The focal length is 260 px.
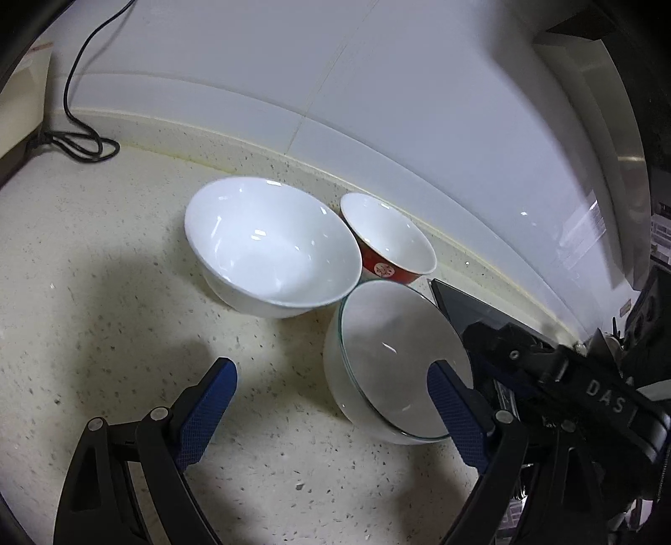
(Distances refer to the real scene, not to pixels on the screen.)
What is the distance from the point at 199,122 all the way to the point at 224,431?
0.300m

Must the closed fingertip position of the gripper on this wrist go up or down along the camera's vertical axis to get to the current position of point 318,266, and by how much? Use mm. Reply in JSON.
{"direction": "up", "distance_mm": 48}

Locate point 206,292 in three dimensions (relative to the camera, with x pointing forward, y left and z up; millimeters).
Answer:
(161, 85, -4)

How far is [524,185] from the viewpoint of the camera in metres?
0.287

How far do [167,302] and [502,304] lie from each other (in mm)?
512

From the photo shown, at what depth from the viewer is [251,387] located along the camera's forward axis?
13.7 centimetres

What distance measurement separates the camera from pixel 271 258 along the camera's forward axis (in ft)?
0.627

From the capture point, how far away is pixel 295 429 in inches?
5.21

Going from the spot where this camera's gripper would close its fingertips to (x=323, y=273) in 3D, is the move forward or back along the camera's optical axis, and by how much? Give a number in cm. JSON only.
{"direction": "forward", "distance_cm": 4.2}

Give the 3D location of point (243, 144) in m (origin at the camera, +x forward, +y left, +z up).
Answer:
(0.246, 0.098, 0.158)

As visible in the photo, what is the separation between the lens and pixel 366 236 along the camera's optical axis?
0.254 meters

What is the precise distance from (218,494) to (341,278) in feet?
0.465

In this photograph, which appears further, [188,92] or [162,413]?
[188,92]

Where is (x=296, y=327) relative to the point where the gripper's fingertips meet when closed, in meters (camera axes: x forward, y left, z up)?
(0.050, 0.025, 0.006)

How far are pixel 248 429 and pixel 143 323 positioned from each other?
0.285ft

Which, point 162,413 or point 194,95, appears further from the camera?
point 194,95

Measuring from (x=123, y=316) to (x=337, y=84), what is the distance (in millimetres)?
279

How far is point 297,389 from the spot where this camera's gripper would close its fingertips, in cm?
4.0

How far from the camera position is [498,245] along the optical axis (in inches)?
14.52

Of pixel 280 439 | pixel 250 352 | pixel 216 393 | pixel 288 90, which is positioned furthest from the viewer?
pixel 288 90

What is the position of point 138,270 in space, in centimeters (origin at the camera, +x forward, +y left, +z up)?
(14.1, 13.2, 1.1)

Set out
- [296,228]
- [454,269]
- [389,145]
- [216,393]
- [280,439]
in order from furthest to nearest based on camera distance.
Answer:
[454,269], [389,145], [296,228], [280,439], [216,393]

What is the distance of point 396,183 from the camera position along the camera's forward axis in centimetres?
29.8

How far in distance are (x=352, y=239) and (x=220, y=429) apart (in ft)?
0.473

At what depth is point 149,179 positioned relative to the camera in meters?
0.196

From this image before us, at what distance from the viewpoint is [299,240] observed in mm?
189
